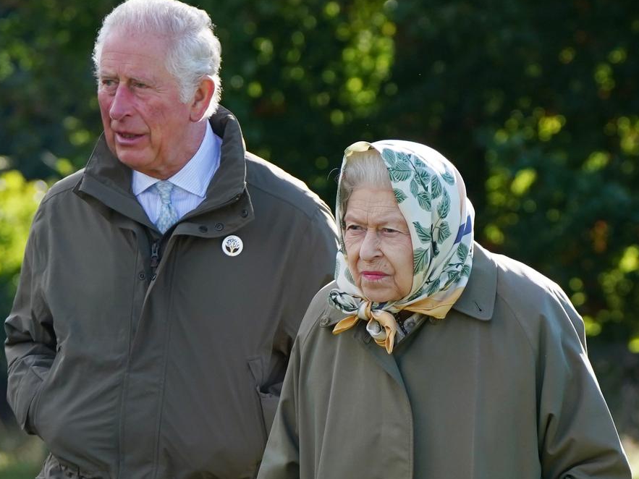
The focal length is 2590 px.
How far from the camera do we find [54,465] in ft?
21.8

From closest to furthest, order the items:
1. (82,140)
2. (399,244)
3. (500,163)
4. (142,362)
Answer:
(399,244) → (142,362) → (500,163) → (82,140)

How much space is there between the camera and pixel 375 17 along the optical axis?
22.5 m

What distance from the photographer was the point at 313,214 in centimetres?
665

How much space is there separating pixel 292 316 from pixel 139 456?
1.72ft

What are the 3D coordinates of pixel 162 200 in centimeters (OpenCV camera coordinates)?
(-40, -10, 665)

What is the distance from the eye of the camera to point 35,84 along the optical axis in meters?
21.7

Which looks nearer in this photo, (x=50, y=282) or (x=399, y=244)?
(x=399, y=244)

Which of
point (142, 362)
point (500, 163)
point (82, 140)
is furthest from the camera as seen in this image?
point (82, 140)

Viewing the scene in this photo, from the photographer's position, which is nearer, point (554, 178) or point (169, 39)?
point (169, 39)

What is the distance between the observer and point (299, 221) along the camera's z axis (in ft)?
21.6

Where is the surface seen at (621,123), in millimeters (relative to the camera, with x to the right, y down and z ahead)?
(2402, -925, 20678)

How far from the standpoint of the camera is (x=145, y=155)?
21.2 feet

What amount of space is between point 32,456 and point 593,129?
31.7 ft

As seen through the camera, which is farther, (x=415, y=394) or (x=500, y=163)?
(x=500, y=163)

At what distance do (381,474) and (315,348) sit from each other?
0.41 m

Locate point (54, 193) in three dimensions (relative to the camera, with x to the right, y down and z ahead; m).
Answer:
(-0.70, -0.12, 6.89)

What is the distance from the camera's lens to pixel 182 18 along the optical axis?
21.3ft

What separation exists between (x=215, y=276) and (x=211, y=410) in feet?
1.10

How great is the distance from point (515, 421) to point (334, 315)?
55 centimetres

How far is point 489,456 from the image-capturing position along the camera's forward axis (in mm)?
4746

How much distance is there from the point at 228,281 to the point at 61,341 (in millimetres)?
483

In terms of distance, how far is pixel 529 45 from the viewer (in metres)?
19.2
